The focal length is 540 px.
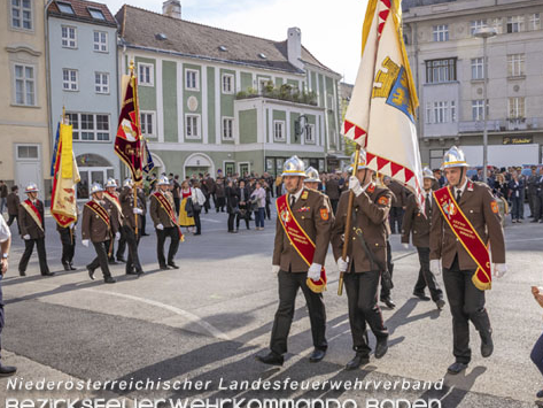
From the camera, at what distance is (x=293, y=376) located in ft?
17.3

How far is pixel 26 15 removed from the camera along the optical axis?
33.5 metres

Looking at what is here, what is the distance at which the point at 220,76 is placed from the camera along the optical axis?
4428 centimetres

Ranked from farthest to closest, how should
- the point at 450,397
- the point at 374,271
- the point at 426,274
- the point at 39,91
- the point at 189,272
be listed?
the point at 39,91, the point at 189,272, the point at 426,274, the point at 374,271, the point at 450,397

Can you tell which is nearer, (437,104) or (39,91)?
(39,91)

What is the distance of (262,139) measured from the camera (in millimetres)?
43213

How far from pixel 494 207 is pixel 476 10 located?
43.0 meters

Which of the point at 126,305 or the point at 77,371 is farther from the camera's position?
the point at 126,305

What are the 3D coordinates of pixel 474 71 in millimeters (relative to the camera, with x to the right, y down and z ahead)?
(16722, -10875, 43732)

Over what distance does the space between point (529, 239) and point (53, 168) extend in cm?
1236

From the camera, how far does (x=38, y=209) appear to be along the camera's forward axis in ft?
38.1

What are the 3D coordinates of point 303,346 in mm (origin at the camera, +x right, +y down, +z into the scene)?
(368, 1614, 6199)

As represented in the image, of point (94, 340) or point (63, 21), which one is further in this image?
point (63, 21)

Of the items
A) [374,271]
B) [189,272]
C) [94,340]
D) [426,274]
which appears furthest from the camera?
[189,272]

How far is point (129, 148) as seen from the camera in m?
12.7

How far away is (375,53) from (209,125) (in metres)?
37.9

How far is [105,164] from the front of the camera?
37.3 meters

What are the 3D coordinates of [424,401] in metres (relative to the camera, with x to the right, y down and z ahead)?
(1.29, 1.66, 4.54)

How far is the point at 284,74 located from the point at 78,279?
1613 inches

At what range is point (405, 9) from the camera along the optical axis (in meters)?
46.8

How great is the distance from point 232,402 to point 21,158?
1268 inches

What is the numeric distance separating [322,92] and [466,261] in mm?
51209

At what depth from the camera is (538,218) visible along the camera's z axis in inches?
759
